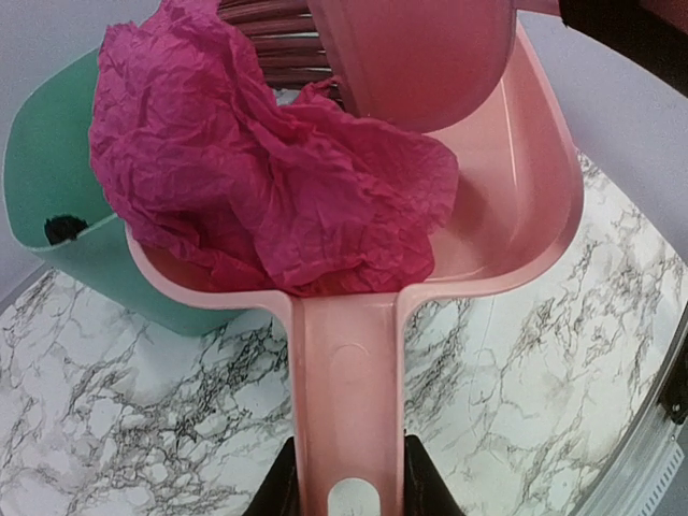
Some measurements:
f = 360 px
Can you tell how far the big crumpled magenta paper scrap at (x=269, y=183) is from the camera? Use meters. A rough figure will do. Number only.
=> 0.08
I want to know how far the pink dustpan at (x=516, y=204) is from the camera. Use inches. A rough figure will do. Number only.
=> 4
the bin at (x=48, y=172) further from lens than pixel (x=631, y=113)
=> nope
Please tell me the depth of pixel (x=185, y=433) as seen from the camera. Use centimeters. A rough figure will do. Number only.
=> 35
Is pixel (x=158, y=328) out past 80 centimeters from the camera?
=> nope
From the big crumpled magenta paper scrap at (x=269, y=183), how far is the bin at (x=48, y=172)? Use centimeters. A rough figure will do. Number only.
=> 30
